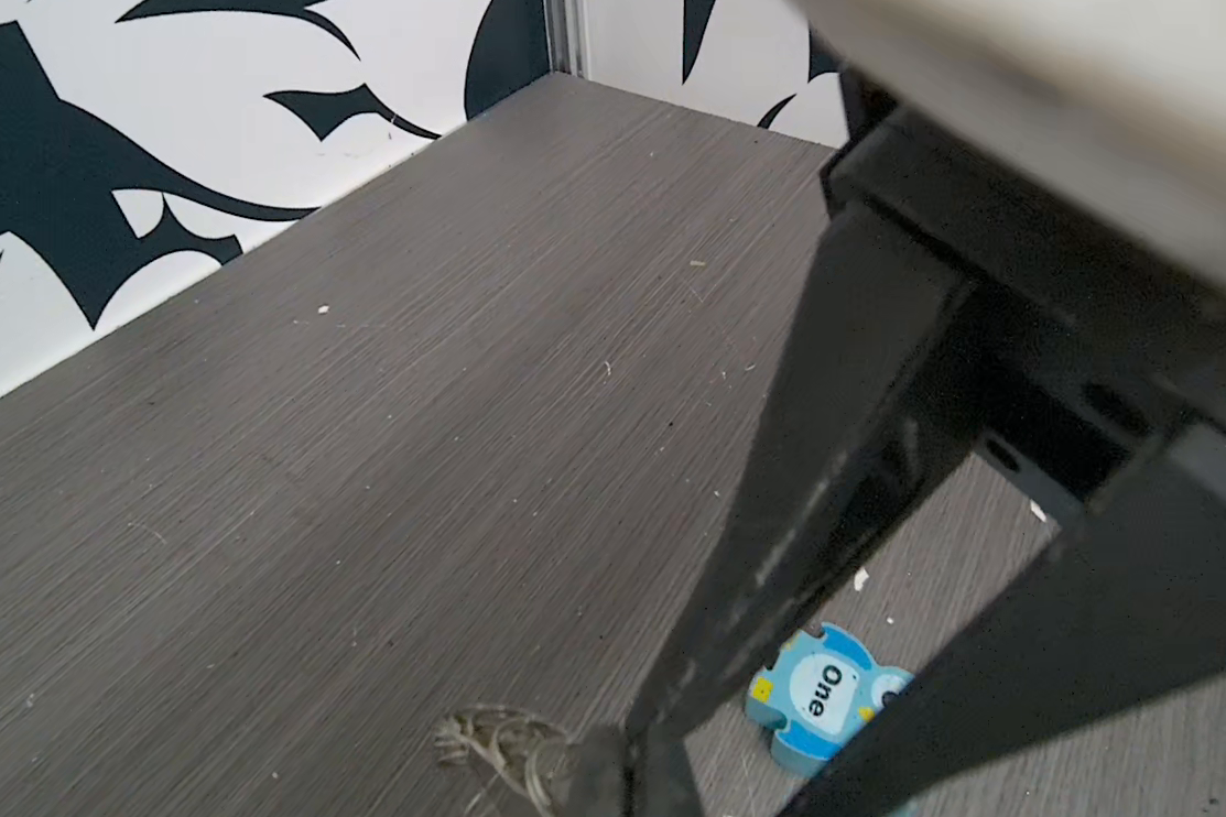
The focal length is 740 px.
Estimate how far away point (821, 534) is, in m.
0.10
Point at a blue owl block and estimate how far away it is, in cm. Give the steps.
Location: (823, 690)
Endpoints: (772, 737), (863, 646)
Size in the image = sqrt((863 - 772)**2 + (737 - 646)**2) = 129 px
Physical size ~ 5.2 cm
Depth = focal length * physical size / size in the image = 740 * 5.2 / 129 = 29.8 cm
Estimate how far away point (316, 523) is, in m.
0.39
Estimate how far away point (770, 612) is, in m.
0.11
